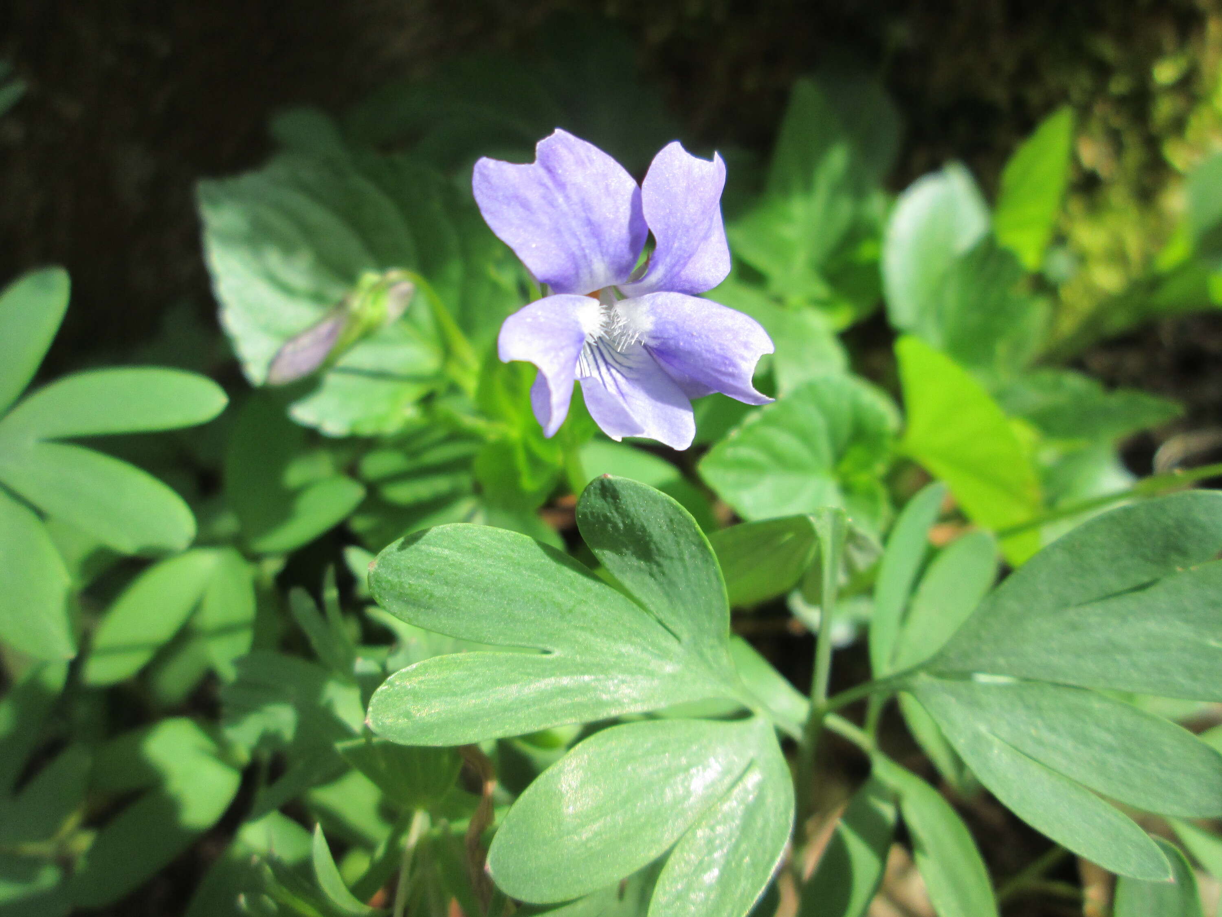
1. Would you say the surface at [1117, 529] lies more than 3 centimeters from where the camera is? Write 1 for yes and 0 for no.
1
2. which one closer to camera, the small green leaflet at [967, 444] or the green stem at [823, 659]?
green stem
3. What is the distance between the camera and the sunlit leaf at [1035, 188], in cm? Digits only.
12.5
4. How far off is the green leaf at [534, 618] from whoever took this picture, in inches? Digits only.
2.7
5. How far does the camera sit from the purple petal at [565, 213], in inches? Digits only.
2.7
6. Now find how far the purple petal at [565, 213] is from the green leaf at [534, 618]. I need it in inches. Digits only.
1.0
